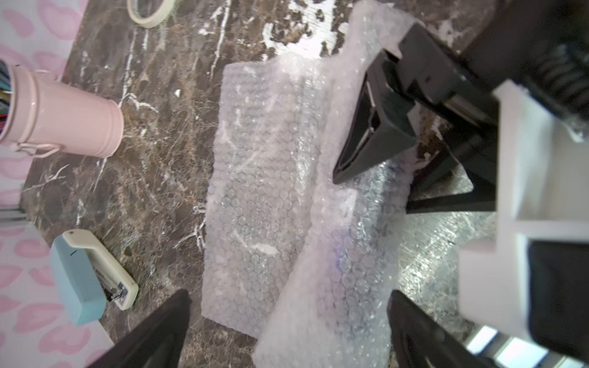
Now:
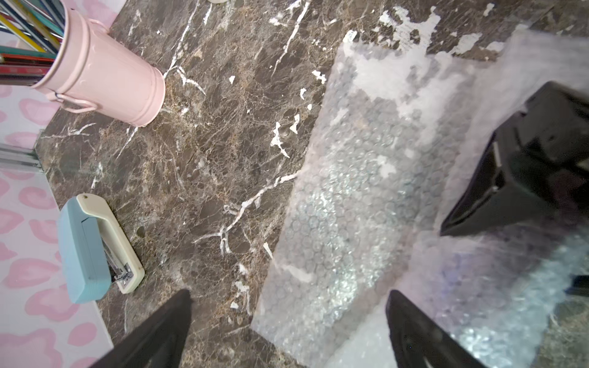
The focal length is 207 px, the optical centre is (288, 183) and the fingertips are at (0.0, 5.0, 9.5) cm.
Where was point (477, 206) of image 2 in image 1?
[359, 149]
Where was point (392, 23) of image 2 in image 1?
[299, 8]
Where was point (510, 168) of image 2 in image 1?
[382, 107]
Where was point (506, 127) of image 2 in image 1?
[375, 66]
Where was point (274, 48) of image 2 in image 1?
[207, 55]
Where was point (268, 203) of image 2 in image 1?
[229, 194]
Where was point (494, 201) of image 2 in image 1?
[372, 142]
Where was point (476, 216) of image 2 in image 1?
[359, 159]
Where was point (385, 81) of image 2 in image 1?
[302, 61]
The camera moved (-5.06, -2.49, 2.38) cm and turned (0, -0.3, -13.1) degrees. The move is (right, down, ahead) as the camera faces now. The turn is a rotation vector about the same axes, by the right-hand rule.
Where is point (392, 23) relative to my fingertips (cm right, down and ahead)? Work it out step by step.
Same point in image 1: (299, 8)
Lens distortion: small
Without the rotation = (299, 8) rotated by (0, 0.3, 13.1) degrees = (339, 15)
Parallax in x = 339 - 392 = -53 px
Pixels from centre = 339 - 288 = 51 px
Depth = (focal length × move right - pixels from centre × move ahead) / parallax = (207 × (-5.06) - 51 × 2.38) / (-53) = (-1047.42 - 121.38) / (-53) = -1168.8 / (-53) = 22.1 cm
Right of the camera ≈ 11.2 cm
Down from the camera ≈ -16.2 cm
From the fingertips = (right, down, depth) - fingertips = (11.2, -16.2, 22.1) - (0.0, 5.0, 9.5) = (11.2, -21.2, 12.6) cm
Between the fingers? no
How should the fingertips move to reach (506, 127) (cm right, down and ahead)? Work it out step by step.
Same point in image 1: (375, 66)
Lens distortion: small
Without the rotation = (375, 66) rotated by (0, 0.3, 13.1) degrees = (401, 89)
Parallax in x = 401 - 506 = -105 px
Pixels from centre = 401 - 288 = 113 px
Depth = (focal length × move right - pixels from centre × move ahead) / parallax = (207 × (-5.06) - 113 × 2.38) / (-105) = (-1047.42 - 268.94) / (-105) = -1316.36 / (-105) = 12.5 cm
Right of the camera ≈ 13.3 cm
Down from the camera ≈ -3.3 cm
From the fingertips = (right, down, depth) - fingertips = (13.3, -3.3, 12.5) - (0.0, 5.0, 9.5) = (13.3, -8.3, 3.0) cm
Between the fingers? no
